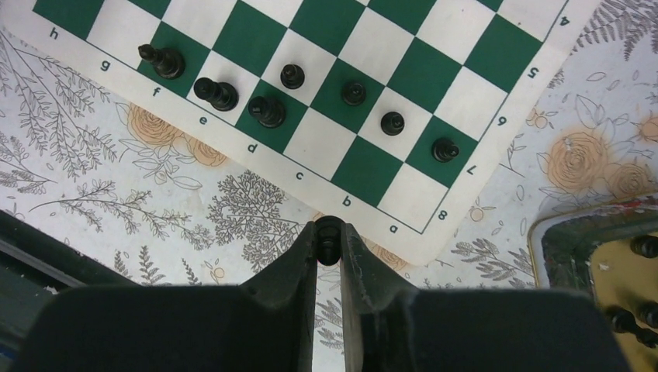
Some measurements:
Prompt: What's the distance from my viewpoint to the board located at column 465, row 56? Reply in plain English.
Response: From the look of it, the board located at column 465, row 56 is 22.0 cm from the camera.

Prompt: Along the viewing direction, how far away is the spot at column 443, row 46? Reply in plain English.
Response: From the viewpoint of this photo, the spot at column 443, row 46 is 21.9 cm away.

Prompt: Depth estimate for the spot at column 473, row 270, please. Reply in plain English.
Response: The spot at column 473, row 270 is at a depth of 24.0 cm.

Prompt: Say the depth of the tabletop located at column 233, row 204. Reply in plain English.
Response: From the look of it, the tabletop located at column 233, row 204 is 23.4 cm from the camera.

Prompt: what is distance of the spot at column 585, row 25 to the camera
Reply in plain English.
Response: Relative to the camera, the spot at column 585, row 25 sits at a depth of 21.8 cm.

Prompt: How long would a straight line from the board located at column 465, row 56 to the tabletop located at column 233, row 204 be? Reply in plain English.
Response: From the board located at column 465, row 56 to the tabletop located at column 233, row 204 it is 18.6 cm.

